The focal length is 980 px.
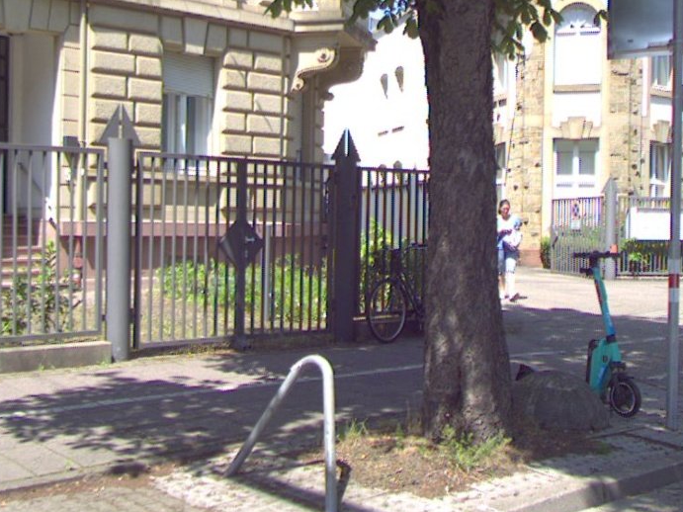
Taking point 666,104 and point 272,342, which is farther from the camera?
point 666,104

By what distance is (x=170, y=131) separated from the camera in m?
17.0

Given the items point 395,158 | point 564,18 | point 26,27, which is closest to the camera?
point 564,18

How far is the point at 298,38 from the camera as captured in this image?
18.0m

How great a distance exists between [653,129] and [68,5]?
17207 millimetres

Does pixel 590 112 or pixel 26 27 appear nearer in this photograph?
pixel 26 27

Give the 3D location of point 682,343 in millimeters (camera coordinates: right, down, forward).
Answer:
(4051, 997, 12005)

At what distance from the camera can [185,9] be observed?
16333 mm

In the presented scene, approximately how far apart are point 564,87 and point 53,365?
2031cm

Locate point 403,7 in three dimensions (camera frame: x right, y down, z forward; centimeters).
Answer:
(42, -163, 665)

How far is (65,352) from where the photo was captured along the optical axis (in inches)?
345

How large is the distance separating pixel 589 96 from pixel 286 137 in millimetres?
11395

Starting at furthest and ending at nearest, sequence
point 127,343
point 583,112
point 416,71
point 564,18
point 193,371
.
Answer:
point 416,71 > point 583,112 > point 127,343 > point 193,371 > point 564,18

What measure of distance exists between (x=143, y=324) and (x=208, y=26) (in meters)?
6.99

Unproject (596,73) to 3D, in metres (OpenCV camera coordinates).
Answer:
(6.74, -4.66, 26.26)

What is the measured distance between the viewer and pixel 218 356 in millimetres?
9560

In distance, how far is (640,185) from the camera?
85.4 feet

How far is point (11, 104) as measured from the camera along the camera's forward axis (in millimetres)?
16373

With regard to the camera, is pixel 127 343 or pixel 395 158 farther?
pixel 395 158

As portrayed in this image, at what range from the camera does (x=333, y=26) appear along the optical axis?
1769cm

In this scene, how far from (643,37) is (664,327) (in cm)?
657

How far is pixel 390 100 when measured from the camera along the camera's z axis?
3870 cm

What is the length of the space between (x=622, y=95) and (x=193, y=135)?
42.7 ft
